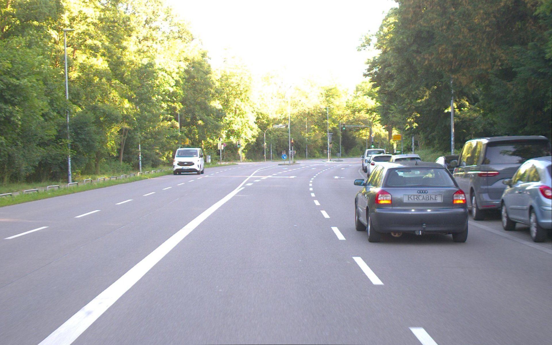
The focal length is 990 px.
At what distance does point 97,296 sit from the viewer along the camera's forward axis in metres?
10.7

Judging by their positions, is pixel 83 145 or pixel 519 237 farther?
pixel 83 145

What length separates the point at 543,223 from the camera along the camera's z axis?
55.5 ft

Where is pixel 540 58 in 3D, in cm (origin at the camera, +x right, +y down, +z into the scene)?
(781, -322, 2888)

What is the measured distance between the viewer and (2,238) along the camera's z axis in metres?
17.6

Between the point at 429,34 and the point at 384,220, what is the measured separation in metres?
25.6

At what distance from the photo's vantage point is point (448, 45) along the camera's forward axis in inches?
1404

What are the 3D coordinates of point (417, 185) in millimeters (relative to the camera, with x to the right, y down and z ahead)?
(2620, 293, 18028)

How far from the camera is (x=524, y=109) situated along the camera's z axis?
33.4 meters

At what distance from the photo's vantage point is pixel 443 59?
1420 inches

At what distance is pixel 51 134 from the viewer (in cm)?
4878

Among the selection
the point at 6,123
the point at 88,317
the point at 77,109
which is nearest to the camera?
the point at 88,317

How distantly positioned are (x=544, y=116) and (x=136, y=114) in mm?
36249

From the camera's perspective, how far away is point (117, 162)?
7800cm

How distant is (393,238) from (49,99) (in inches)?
1396

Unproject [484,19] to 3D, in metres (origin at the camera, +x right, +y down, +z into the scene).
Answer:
(7.11, -5.03, 33.29)

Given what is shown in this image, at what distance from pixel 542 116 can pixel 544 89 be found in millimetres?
1725

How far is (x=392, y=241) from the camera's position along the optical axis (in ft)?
53.1

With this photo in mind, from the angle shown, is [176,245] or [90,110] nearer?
[176,245]

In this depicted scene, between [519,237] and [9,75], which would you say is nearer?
[519,237]

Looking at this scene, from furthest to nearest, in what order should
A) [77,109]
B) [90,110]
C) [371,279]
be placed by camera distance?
[90,110], [77,109], [371,279]

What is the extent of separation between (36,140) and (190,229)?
29.9 metres

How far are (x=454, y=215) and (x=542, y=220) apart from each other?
2070 mm
